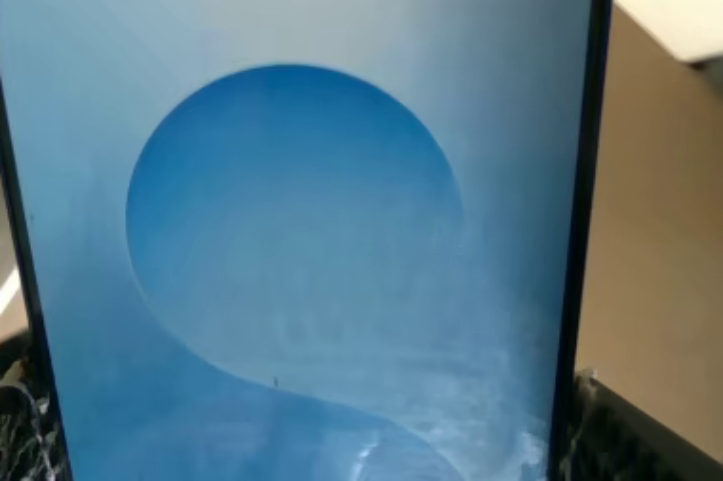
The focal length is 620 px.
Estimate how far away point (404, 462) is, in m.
0.092
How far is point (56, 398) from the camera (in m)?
0.090
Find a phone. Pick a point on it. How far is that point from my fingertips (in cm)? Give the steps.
Where the fingertips would meet: pixel (306, 405), depth: about 9.5 cm
Phone: pixel (293, 23), depth: about 7.3 cm
Forward = object depth - fingertip depth = 7.3 - 9.5 = -2.2 cm
Right of the fingertips: about -0.1 cm
Down from the fingertips: about -5.3 cm
Total distance = sqrt(forward^2 + right^2 + down^2) = sqrt((-2.2)^2 + (-0.1)^2 + (-5.3)^2) = 5.7 cm
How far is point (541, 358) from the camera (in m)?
0.086
